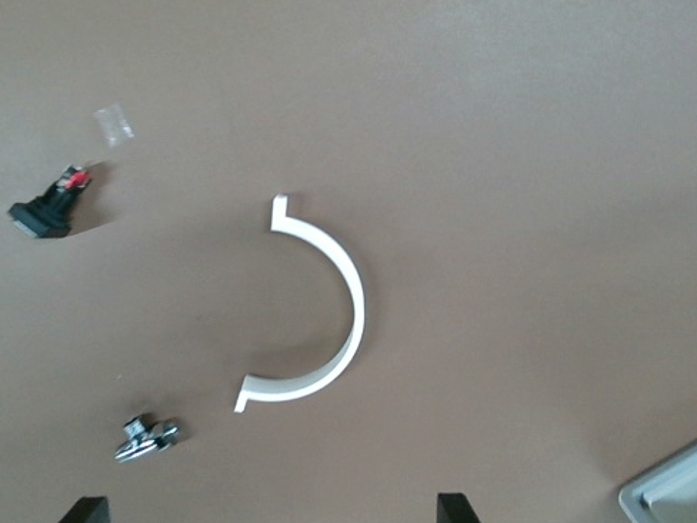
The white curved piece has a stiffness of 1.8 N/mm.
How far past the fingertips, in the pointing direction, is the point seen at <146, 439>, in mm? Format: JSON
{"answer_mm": 348}
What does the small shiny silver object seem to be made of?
It seems to be made of polished metal.
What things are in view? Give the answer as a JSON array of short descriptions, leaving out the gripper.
["white curved piece", "black object with a red part", "small clear plastic piece", "shiny silver metal fitting", "grey tray-like object at the edge"]
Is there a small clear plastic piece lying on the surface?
Yes, there is.
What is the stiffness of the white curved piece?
The white curved piece has a stiffness of 1.8 N/mm.
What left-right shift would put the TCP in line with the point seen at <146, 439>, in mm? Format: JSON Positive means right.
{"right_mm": -146}
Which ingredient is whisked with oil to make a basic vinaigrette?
Vinegar
